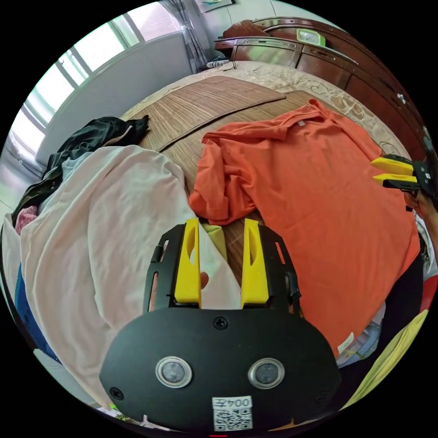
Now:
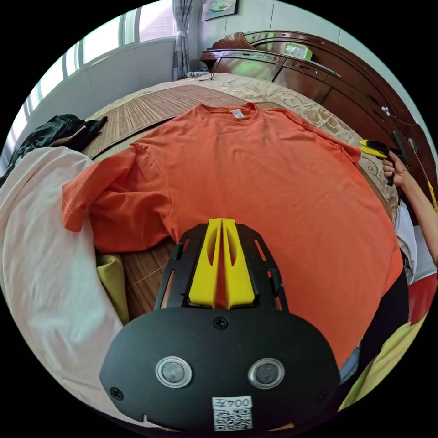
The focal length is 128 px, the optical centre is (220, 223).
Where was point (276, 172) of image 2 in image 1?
[317, 163]
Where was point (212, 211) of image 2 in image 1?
[279, 193]
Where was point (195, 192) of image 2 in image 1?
[265, 179]
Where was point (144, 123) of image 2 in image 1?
[198, 120]
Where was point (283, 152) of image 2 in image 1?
[320, 145]
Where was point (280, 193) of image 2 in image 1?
[321, 180]
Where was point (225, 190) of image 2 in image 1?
[285, 178]
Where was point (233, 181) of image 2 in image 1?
[289, 171]
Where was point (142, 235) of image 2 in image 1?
[237, 209]
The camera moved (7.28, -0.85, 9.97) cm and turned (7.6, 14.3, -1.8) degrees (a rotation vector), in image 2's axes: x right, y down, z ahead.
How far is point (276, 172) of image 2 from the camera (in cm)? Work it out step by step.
Match in image 1: (317, 163)
Lens distortion: too large to triangulate
Estimated depth ≈ 23.2 cm
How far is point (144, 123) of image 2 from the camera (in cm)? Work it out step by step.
Match in image 1: (198, 120)
Lens distortion: too large to triangulate
Estimated depth ≈ 28.5 cm
